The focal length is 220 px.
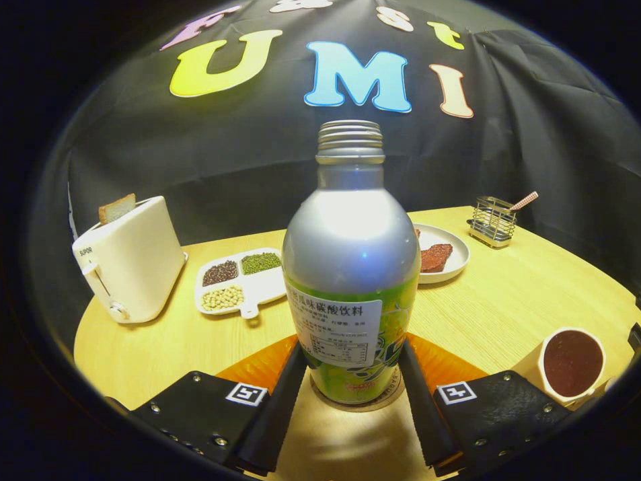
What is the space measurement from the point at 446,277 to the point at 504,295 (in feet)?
0.323

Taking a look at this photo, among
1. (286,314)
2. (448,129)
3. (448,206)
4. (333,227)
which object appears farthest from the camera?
(448,206)

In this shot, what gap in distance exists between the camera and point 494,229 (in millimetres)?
376

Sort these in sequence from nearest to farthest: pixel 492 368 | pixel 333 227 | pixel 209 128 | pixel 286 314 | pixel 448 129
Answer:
pixel 333 227 < pixel 492 368 < pixel 286 314 < pixel 209 128 < pixel 448 129

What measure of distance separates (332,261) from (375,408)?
0.485 ft

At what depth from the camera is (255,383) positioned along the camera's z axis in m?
0.079

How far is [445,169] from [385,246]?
30.21 inches

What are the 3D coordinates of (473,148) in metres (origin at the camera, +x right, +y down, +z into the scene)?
(0.572, -0.429, 0.635)

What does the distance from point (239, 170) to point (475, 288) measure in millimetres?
571

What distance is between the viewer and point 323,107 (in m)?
0.489

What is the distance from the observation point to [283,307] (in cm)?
26.4

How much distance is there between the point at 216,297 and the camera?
275mm

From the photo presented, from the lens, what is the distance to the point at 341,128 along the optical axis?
0.250ft

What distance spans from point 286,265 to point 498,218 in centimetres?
48.6

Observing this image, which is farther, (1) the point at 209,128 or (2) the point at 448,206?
(2) the point at 448,206

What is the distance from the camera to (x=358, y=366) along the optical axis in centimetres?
9.3

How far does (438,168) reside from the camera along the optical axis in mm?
645

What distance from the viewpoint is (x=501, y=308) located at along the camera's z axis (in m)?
0.198

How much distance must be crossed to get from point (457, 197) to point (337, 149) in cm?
82.9

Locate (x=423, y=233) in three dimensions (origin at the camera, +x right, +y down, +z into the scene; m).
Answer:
(0.211, -0.018, 0.419)

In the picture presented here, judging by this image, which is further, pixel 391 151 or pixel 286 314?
pixel 391 151

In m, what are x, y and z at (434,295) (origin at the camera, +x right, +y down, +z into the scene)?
(0.145, 0.082, 0.248)

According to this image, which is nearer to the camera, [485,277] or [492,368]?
[492,368]
